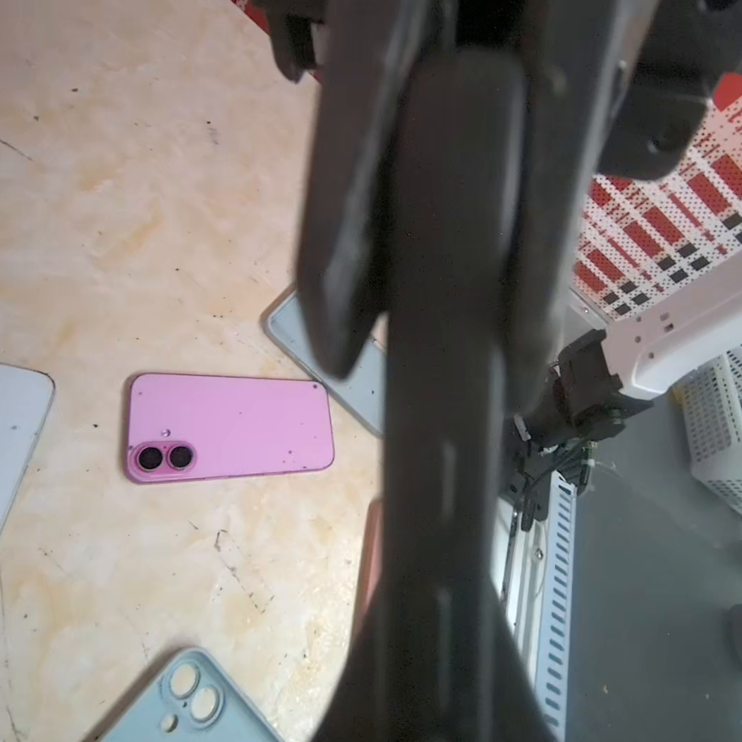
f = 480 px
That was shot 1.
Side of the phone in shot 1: left.
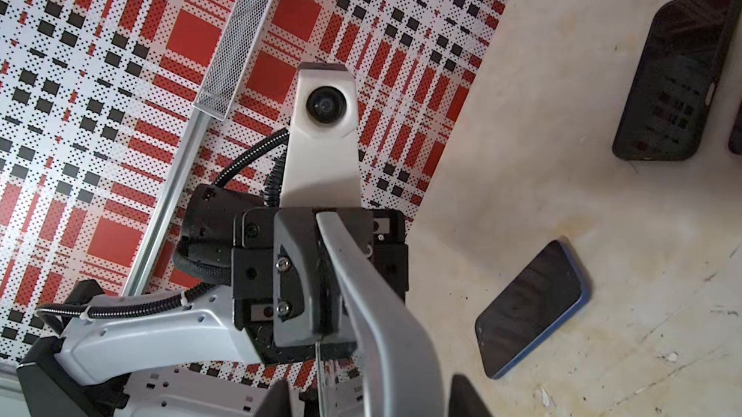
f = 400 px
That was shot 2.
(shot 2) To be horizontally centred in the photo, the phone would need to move left.
